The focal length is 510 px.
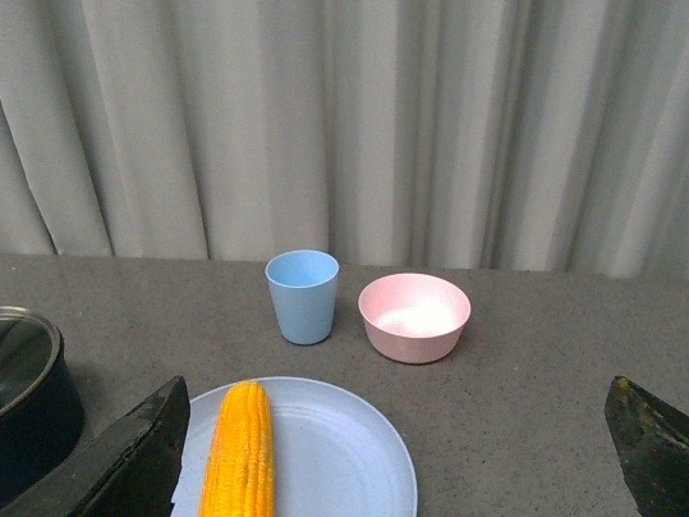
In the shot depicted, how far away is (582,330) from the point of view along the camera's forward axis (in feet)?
1.908

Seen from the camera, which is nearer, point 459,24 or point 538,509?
point 538,509

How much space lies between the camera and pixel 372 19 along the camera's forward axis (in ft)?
1.896

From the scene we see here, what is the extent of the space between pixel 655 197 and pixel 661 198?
10mm

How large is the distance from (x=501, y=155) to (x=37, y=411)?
1.904ft

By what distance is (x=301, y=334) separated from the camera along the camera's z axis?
0.551 meters

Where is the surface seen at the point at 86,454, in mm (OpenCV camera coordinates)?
(-39, 30, 75)

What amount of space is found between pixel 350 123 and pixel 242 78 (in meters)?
0.143

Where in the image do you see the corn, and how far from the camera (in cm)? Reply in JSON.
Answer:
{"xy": [237, 474], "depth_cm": 35.6}

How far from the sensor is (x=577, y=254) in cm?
72.9

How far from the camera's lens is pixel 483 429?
1.485ft

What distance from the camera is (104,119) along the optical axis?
0.655 meters

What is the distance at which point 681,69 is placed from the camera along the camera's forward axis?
57.0 centimetres

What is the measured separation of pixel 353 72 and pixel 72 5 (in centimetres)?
33.5

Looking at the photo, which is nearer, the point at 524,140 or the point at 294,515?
the point at 294,515

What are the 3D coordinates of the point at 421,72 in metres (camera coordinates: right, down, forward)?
(0.093, -0.226, 0.624)

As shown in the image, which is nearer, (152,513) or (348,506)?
(152,513)

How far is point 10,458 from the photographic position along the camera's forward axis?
0.378m
